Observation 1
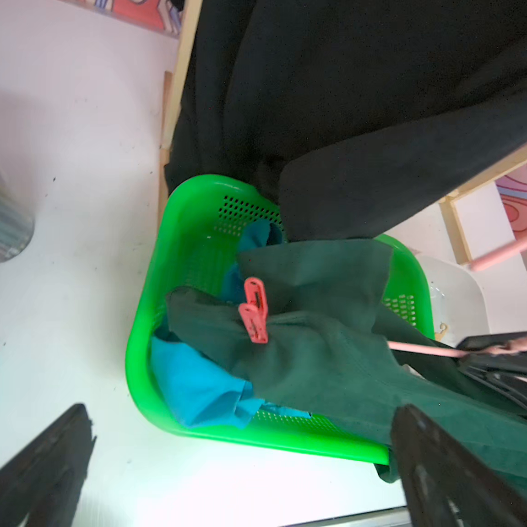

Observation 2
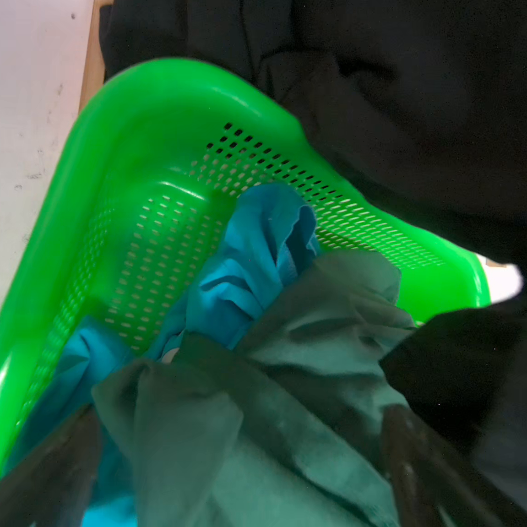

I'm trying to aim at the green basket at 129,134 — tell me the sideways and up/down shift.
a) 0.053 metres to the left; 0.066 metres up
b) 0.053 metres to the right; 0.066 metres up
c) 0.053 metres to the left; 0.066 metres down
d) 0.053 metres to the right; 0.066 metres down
a

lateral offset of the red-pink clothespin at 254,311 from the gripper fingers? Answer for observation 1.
0.012 metres to the right

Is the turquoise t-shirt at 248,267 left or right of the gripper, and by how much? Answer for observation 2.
0.007 metres to the right

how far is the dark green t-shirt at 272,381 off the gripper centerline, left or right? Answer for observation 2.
0.017 metres to the right

